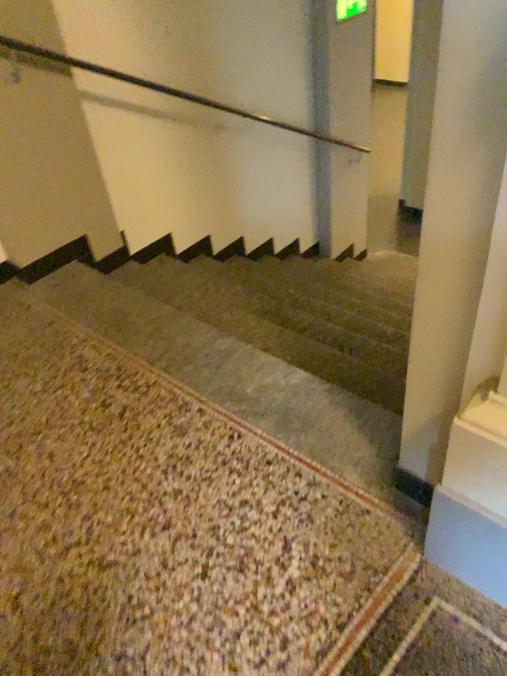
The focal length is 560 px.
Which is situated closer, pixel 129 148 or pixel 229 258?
pixel 129 148

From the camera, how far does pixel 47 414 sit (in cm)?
193

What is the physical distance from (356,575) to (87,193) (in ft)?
6.88

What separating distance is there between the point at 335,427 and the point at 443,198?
95 cm

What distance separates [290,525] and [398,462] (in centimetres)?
33

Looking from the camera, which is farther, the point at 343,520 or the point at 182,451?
the point at 182,451

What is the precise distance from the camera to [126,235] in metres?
3.13

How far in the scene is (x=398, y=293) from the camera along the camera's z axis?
369 cm

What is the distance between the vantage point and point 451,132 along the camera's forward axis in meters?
0.89

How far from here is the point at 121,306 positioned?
2.39 m

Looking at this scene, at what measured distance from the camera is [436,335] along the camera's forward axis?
1.13 m

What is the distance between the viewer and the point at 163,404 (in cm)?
191

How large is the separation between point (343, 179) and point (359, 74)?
77 centimetres

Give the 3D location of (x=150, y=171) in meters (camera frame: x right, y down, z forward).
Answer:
(-0.56, -0.88, 3.09)

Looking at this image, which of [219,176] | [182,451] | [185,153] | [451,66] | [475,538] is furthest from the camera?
[219,176]

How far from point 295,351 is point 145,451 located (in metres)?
0.79

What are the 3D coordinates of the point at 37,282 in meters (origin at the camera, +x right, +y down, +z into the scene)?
(-1.01, -0.23, 2.61)

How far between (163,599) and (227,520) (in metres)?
0.26

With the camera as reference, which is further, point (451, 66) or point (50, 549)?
point (50, 549)

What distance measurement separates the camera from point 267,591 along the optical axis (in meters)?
1.37

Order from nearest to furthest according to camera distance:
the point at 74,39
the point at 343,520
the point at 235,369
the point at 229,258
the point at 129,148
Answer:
1. the point at 343,520
2. the point at 235,369
3. the point at 74,39
4. the point at 129,148
5. the point at 229,258

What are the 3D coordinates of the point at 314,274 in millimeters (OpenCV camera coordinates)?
(430, -390, 3875)

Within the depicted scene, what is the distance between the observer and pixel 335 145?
4.14 meters
